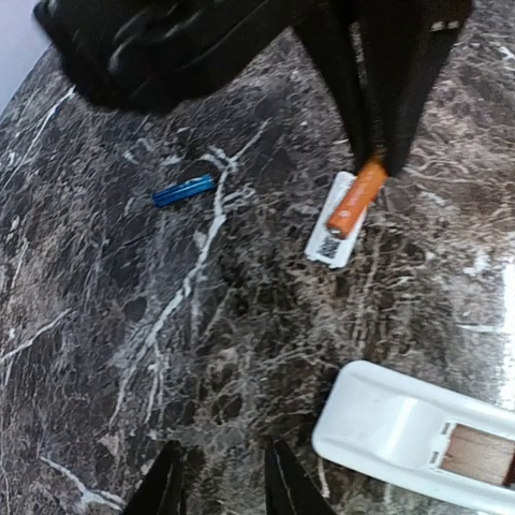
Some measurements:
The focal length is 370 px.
If the orange battery near (372, 176) stays put, does the blue battery near (194, 187) need a nudge closer to the camera or farther from the camera to meet it?
Answer:
Closer
Horizontally in the photo, is the path from the orange battery near (372, 176) to the blue battery near (194, 187) to the right or to the left?
Answer:
Left
